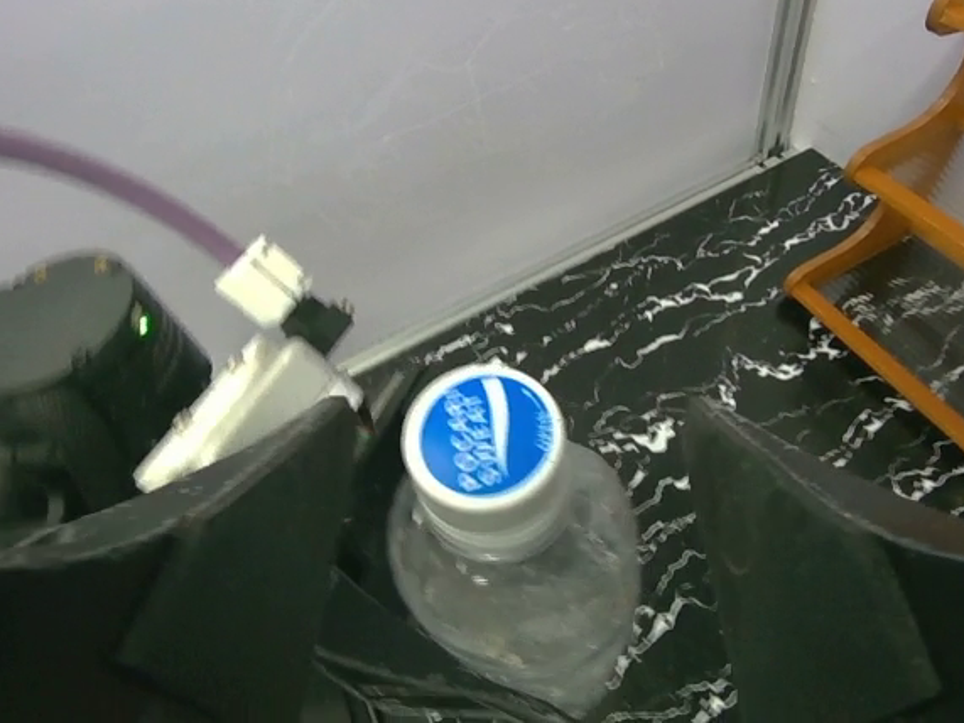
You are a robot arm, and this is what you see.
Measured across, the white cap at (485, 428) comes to 2.7 cm.
